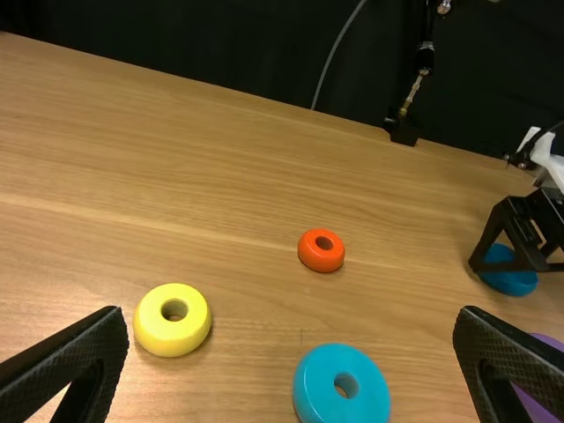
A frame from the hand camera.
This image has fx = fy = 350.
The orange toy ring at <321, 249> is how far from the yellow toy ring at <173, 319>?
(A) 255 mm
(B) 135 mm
(B) 135 mm
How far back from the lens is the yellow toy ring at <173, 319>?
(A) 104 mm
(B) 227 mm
(B) 227 mm
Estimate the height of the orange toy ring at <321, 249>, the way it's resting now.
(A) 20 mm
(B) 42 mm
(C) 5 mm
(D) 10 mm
(A) 20 mm
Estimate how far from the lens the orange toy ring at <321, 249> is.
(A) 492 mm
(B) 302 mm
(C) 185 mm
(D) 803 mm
(B) 302 mm
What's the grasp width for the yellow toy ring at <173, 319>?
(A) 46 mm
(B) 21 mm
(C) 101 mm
(A) 46 mm
